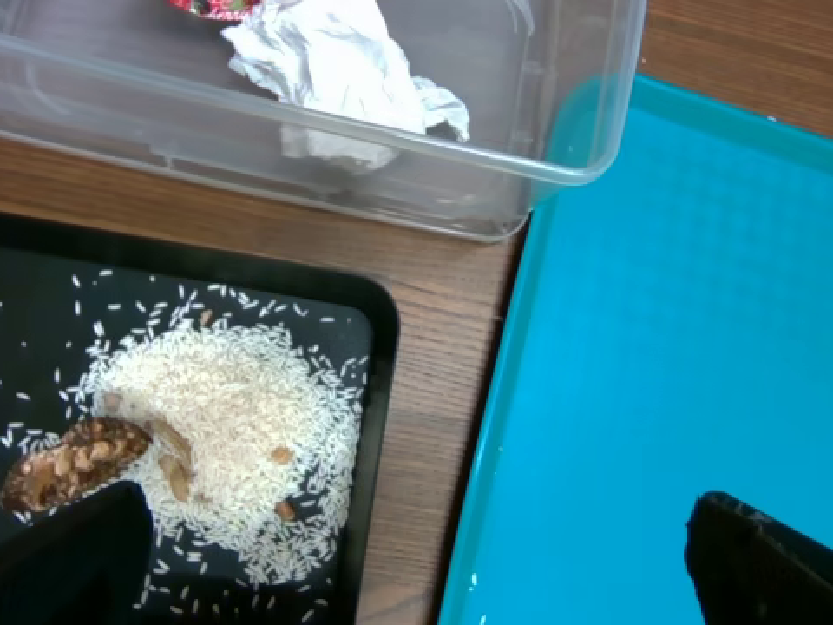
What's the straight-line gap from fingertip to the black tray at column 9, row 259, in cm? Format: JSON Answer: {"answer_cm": 29}
